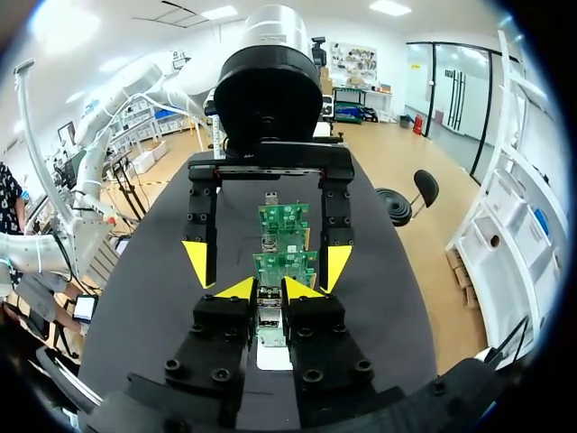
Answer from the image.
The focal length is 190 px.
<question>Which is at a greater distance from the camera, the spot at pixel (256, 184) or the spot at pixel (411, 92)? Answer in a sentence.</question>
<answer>I'd go with the spot at pixel (411, 92).</answer>
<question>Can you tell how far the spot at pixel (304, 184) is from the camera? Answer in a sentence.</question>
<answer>It's about 53.2 cm away.</answer>
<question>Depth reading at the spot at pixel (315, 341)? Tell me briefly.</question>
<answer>Maybe 6.2 cm.</answer>
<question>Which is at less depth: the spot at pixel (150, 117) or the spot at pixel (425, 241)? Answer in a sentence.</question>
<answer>Pretty sure it's the spot at pixel (425, 241).</answer>
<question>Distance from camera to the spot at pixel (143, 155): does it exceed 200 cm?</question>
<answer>Yes</answer>
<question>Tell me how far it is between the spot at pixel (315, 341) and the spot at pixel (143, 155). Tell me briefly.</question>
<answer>Approximately 358.9 cm.</answer>
